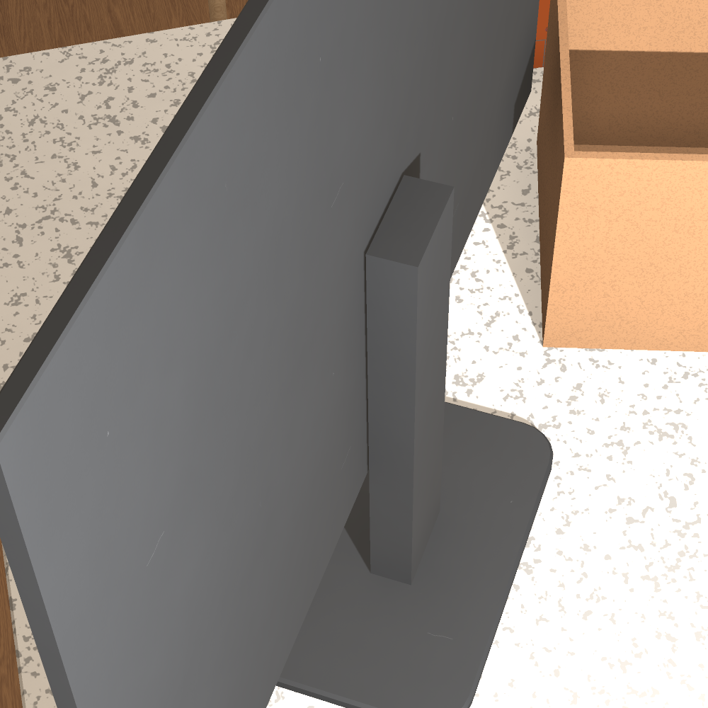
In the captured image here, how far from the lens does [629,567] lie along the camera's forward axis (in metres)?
0.945

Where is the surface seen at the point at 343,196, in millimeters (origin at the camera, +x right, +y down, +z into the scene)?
(-4, -66, 670)

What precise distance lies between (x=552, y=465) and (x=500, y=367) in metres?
0.084

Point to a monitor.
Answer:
(282, 382)

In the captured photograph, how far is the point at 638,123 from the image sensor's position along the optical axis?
1158mm

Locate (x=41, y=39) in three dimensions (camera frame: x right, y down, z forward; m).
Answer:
(-0.529, -0.532, 2.699)

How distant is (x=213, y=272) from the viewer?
535 millimetres

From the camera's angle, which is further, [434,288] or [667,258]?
[667,258]

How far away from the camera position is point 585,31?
109.7 cm

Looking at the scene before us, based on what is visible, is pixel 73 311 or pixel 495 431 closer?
pixel 73 311

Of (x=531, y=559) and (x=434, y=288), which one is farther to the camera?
(x=531, y=559)

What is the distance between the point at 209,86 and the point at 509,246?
0.638 meters

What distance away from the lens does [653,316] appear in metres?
1.026

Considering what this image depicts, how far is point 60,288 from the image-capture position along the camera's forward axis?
1.096 metres

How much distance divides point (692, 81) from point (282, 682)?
20.59 inches

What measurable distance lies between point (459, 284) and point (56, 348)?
2.241 ft

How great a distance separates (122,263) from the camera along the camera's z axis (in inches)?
17.99

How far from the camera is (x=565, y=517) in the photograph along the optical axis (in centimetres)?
96.9
